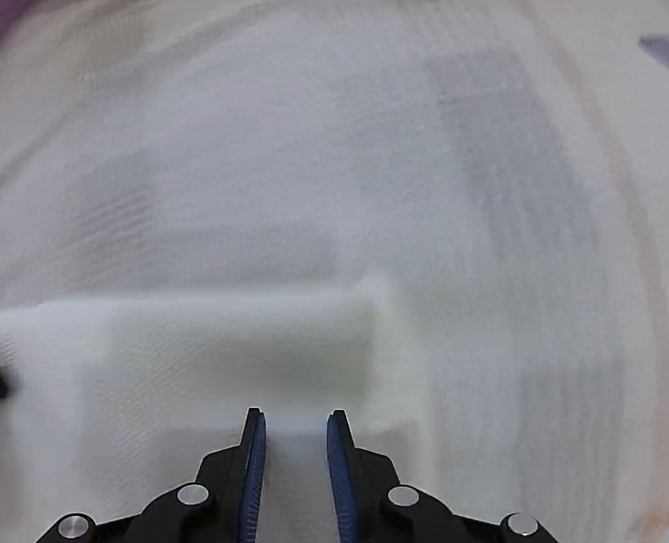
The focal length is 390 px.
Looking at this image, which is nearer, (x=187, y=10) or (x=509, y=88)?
(x=509, y=88)

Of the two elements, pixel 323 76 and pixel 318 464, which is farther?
pixel 323 76

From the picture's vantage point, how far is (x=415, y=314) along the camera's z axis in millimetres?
127

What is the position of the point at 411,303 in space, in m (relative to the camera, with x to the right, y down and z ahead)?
(0.025, 0.010, 0.128)

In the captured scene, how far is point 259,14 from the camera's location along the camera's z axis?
174 mm

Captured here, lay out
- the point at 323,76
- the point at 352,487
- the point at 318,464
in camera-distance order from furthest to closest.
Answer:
the point at 323,76
the point at 318,464
the point at 352,487

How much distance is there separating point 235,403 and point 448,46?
0.566 feet

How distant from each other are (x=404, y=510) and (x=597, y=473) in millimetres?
101

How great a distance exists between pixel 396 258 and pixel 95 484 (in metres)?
0.163

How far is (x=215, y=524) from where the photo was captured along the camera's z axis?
0.208ft

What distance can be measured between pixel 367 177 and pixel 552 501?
0.137 m

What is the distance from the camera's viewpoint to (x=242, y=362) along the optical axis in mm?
133

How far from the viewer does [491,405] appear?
0.119m

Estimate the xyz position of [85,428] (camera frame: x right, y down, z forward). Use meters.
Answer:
(-0.112, 0.068, 0.141)

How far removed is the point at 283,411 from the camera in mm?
127

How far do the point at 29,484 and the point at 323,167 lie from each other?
0.222m

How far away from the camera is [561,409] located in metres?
0.116

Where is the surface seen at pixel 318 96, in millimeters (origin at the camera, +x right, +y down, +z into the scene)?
(-5, -74, 155)

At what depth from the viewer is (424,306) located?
0.127 m

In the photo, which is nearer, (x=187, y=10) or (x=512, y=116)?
(x=512, y=116)

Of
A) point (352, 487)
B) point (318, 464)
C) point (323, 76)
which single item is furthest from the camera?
point (323, 76)

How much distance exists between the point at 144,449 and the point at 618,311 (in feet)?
0.633

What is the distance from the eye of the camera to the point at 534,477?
0.111 meters
